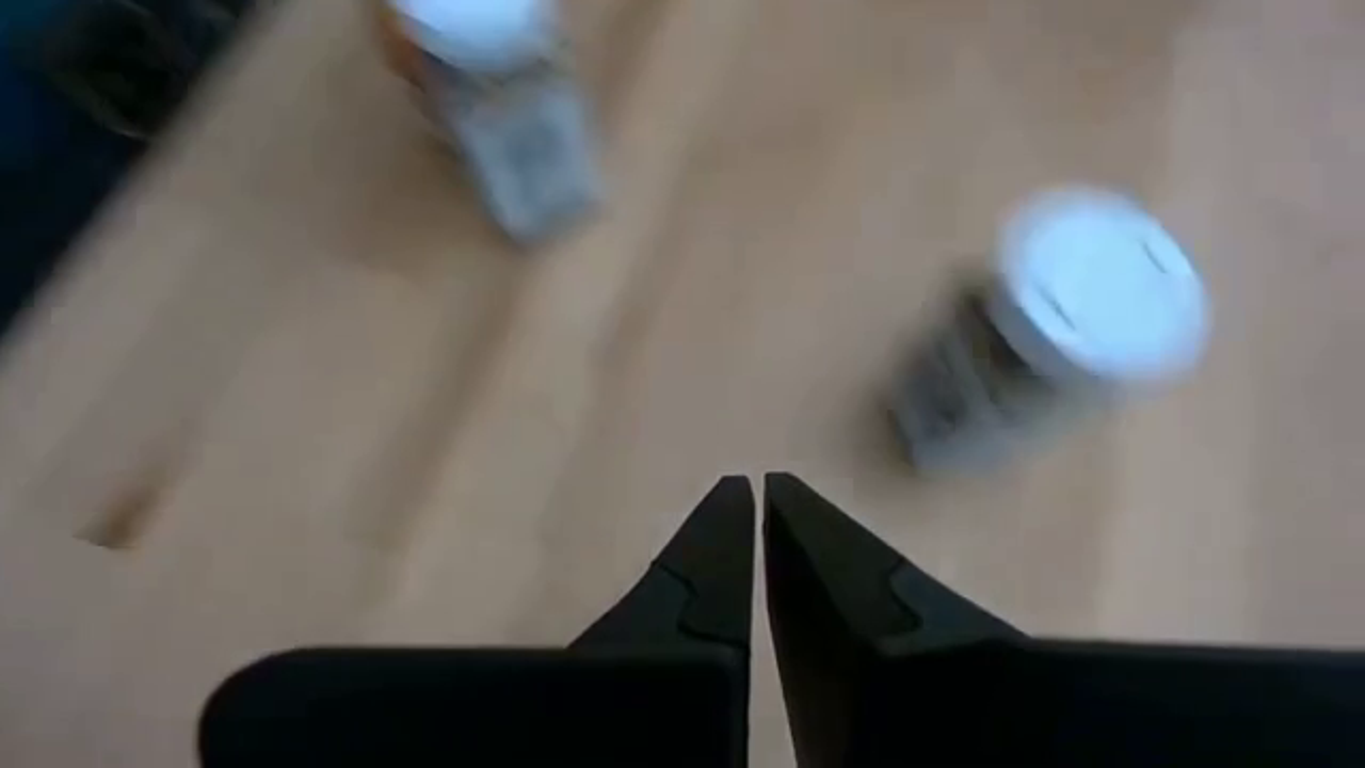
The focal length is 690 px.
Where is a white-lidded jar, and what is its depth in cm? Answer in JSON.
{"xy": [1078, 329], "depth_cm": 15.5}
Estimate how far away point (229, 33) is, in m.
0.326
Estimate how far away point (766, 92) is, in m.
0.313
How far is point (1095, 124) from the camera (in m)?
0.307
